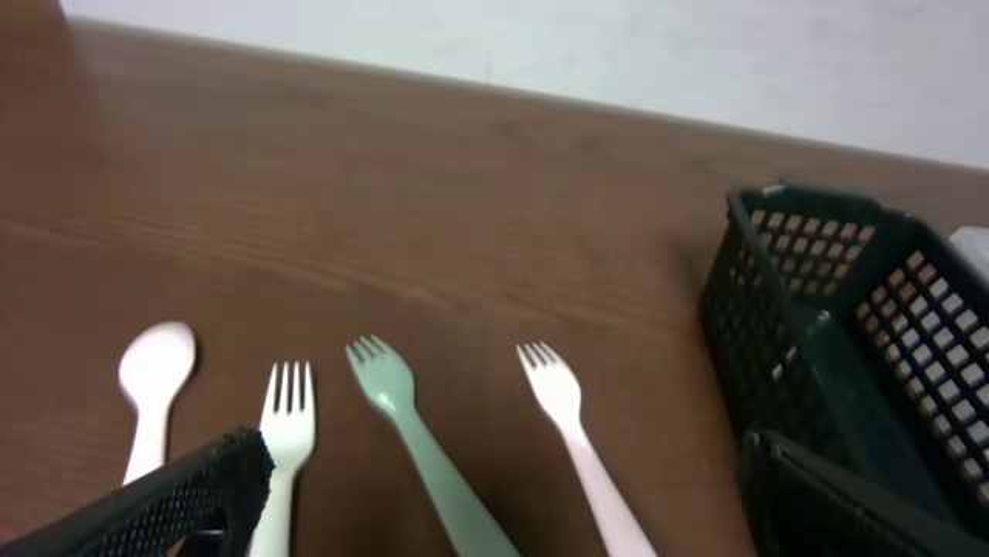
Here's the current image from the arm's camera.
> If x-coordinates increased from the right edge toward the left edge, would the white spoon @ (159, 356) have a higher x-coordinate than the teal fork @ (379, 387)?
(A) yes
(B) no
A
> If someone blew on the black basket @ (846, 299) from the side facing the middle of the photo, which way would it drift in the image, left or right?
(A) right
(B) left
A
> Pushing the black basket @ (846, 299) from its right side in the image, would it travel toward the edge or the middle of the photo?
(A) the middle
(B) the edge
A
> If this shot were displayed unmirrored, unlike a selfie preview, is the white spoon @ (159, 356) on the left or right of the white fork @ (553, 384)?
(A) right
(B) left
B
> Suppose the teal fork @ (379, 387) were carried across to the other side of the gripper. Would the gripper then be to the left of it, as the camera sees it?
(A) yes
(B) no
A
